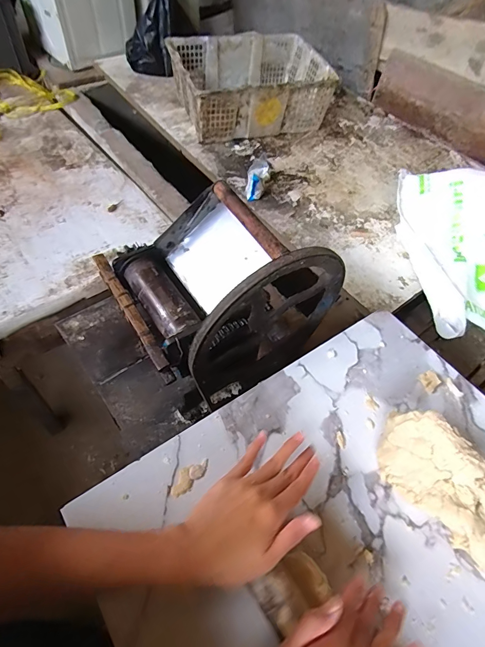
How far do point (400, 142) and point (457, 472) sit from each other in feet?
4.029

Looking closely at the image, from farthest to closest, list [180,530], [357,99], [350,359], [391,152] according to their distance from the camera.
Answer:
[357,99] → [391,152] → [350,359] → [180,530]

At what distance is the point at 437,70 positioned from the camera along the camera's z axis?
1.217 m

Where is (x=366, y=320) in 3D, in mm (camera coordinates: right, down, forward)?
(186, -4, 553)

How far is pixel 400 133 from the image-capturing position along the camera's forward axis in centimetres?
130.1

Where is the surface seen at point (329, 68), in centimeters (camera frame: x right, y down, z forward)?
(27.6, -80.8, 117.3)

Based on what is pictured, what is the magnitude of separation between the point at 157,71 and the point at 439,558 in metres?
1.572

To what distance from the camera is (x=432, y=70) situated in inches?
48.24

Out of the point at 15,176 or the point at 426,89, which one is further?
the point at 426,89

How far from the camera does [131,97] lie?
4.068 ft

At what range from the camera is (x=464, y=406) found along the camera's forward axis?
0.476m

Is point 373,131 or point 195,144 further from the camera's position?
point 373,131

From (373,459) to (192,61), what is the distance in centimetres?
135.3

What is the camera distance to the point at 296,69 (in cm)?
132.9

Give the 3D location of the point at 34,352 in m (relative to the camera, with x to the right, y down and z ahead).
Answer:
(-0.502, 0.070, 0.893)

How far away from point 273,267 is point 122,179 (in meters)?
0.840

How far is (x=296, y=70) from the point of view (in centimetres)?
132.1

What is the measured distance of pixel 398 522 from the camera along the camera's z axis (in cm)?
39.2

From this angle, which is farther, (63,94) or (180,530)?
(63,94)

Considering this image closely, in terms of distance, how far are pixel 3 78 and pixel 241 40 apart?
84.3 centimetres

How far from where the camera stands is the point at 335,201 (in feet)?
3.462

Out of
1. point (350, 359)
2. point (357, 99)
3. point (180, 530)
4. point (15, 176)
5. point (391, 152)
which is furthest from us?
point (357, 99)

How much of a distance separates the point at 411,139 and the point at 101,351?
4.070 ft
